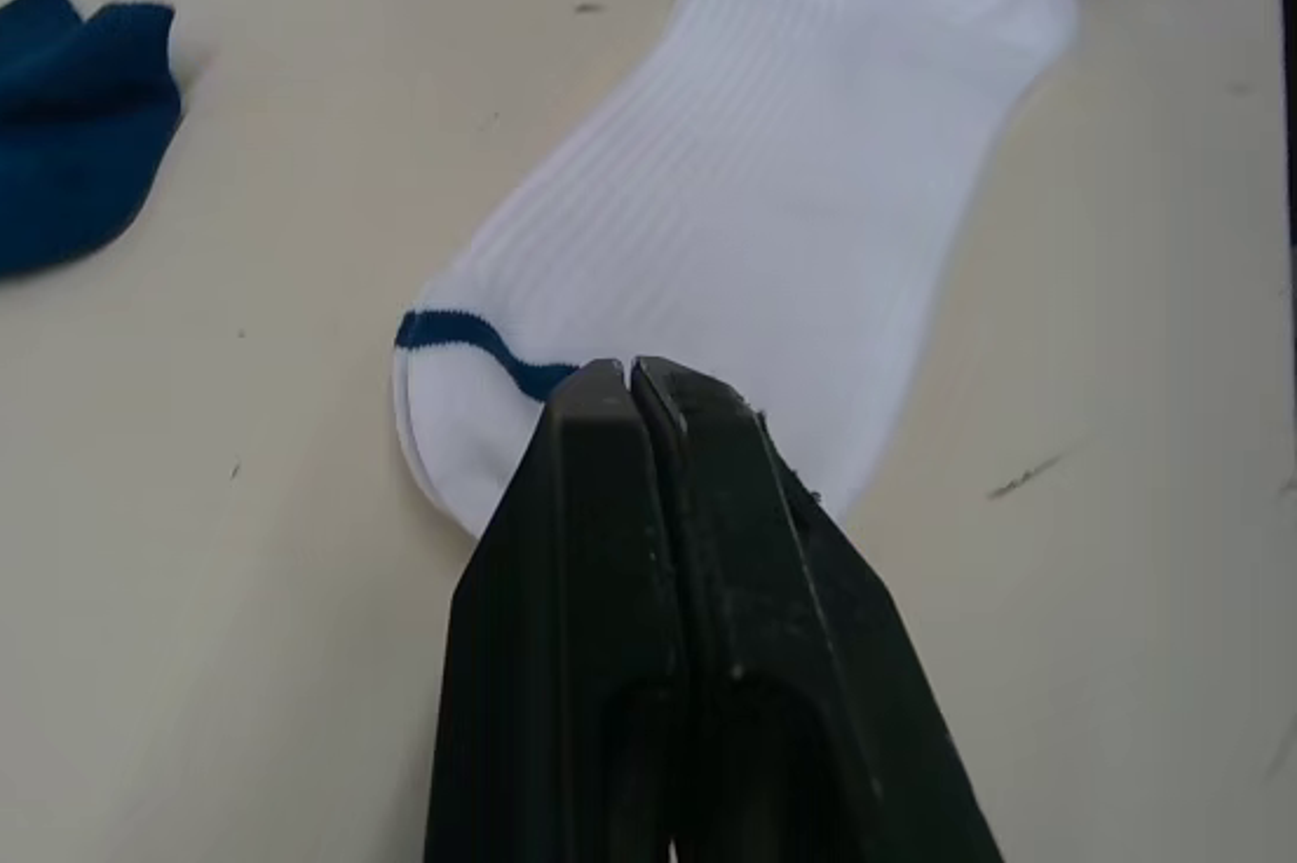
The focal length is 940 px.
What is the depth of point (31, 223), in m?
0.19
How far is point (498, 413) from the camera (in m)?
0.14
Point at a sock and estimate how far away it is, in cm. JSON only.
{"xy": [747, 219], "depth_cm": 18.6}
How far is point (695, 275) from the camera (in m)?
0.17
